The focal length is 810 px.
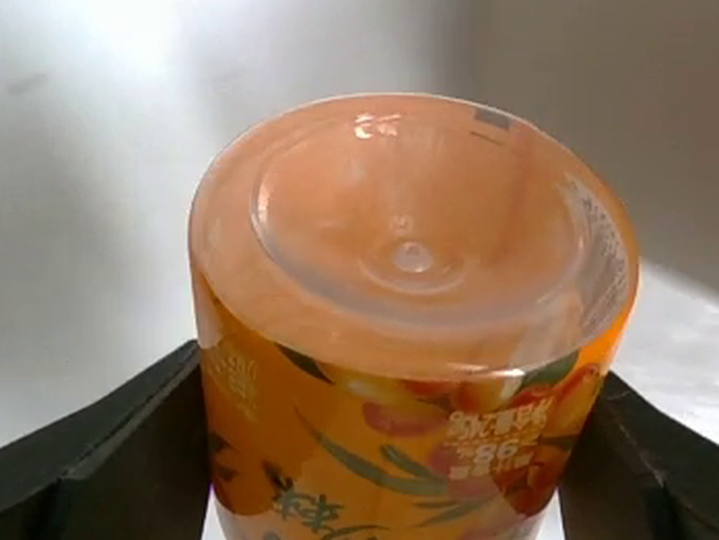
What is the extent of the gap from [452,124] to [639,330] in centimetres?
31.5

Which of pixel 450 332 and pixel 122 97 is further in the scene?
pixel 122 97

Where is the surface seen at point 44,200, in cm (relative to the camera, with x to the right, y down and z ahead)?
(-11.1, -2.4, 29.4)

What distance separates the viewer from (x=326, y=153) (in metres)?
0.119

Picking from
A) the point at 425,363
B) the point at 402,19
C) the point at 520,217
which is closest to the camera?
the point at 425,363

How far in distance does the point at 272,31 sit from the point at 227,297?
233 millimetres

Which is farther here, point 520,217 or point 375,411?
point 520,217

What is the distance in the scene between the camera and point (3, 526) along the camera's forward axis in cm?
6.8

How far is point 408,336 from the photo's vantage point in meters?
0.094

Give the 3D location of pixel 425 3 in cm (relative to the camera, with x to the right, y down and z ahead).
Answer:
(2.7, -10.9, 32.8)

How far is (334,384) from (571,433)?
0.097 feet

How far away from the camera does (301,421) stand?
0.098 m

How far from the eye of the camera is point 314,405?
9.5 centimetres

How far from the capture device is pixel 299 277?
102 mm

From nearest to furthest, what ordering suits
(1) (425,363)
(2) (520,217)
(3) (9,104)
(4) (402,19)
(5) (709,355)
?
(1) (425,363) < (2) (520,217) < (3) (9,104) < (4) (402,19) < (5) (709,355)

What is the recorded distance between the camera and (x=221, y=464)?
10.8cm

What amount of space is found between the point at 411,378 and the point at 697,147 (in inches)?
5.17

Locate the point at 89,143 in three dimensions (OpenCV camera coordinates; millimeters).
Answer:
(-96, -45, 296)

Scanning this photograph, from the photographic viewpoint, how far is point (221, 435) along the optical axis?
0.108 meters

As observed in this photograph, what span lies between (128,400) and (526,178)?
0.065 meters

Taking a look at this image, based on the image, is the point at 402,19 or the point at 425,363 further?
the point at 402,19

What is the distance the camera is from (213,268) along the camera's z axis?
101mm

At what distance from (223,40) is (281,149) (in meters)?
0.202
